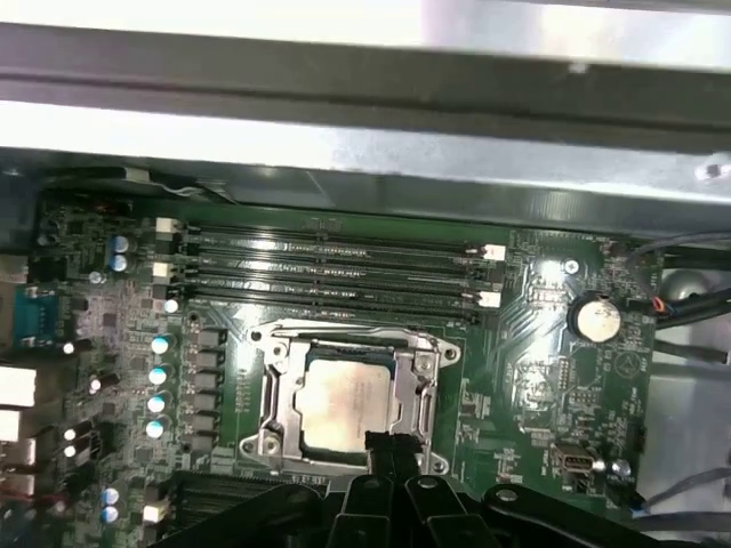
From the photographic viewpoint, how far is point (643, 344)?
216mm

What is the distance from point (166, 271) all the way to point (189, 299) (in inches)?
0.93

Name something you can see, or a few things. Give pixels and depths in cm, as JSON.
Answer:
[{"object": "cpu", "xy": [343, 401], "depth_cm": 21.5}, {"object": "round coin battery", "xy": [595, 319], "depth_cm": 21.1}]

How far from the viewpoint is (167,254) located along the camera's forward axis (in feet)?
0.68

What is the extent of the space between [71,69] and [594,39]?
0.259ft

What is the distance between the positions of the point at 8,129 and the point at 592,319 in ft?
0.72

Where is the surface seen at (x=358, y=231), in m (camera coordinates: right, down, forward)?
(-0.004, -0.023, 0.218)

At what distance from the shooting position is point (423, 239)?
216 millimetres

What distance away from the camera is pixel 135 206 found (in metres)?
0.22

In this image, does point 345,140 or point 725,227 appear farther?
point 725,227

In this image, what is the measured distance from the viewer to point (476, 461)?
0.22m

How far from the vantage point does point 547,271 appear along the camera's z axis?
0.709 ft

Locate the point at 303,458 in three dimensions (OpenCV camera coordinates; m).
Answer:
(-0.030, 0.087, 0.220)

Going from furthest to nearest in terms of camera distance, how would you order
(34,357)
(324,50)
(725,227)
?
(34,357) → (725,227) → (324,50)

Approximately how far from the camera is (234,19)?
0.07 m

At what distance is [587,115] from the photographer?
0.218ft

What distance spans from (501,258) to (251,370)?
132 millimetres

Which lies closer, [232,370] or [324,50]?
[324,50]
